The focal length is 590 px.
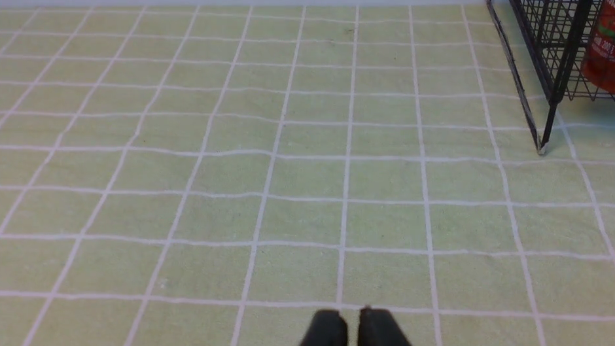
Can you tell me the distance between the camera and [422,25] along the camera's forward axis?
1.733 feet

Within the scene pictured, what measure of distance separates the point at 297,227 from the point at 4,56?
0.318 meters

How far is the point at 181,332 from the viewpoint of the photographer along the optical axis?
0.918 ft

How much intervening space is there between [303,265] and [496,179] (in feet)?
0.449

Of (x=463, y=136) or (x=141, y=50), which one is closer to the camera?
(x=463, y=136)

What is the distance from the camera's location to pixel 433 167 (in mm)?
371

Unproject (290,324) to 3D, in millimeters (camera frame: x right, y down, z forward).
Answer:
(-8, 73, 281)

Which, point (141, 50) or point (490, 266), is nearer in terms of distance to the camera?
point (490, 266)

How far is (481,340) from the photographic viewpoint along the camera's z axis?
0.886 ft

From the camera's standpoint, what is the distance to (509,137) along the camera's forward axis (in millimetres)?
396

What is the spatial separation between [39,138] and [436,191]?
26.4cm

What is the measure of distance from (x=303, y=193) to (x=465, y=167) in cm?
10.4

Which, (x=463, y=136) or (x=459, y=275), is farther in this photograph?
(x=463, y=136)

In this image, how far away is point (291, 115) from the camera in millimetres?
424

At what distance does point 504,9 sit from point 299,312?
38.8 cm

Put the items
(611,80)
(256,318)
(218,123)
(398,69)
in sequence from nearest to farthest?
(256,318) < (611,80) < (218,123) < (398,69)

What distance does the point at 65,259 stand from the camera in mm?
319

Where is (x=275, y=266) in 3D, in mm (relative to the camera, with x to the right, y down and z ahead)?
(-17, 49, 311)

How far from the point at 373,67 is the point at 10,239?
11.22 inches

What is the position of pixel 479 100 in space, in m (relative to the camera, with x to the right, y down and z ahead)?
(0.126, -0.053, 0.432)

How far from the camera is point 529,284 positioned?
29.5cm

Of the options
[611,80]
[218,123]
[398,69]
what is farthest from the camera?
[398,69]

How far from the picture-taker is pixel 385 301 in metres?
0.290
